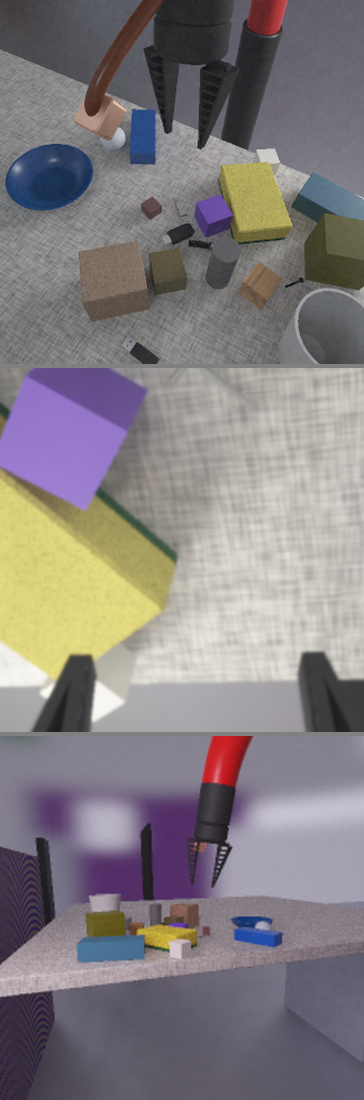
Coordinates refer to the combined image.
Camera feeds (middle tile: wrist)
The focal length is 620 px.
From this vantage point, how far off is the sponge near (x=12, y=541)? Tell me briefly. 24.3 cm or so.
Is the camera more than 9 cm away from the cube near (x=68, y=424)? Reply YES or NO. YES
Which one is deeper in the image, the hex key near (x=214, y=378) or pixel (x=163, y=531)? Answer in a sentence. Pixel (x=163, y=531) sits farther back.
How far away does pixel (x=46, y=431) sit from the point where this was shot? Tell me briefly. Roughly 21.2 cm from the viewpoint.
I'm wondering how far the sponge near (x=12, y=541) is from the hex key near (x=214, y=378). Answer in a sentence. I get 9.9 cm.
